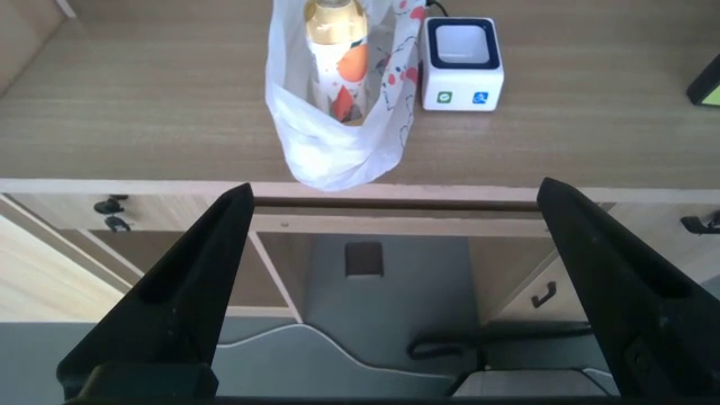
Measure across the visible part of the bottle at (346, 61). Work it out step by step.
Physical size ≈ 5.7 cm
Edges: (314, 63), (368, 61)
Size in pixels = √((368 - 314)² + (63 - 61)²) = 54 px
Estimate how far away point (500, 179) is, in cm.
42.7
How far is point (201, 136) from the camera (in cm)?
46.2
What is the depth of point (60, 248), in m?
0.617
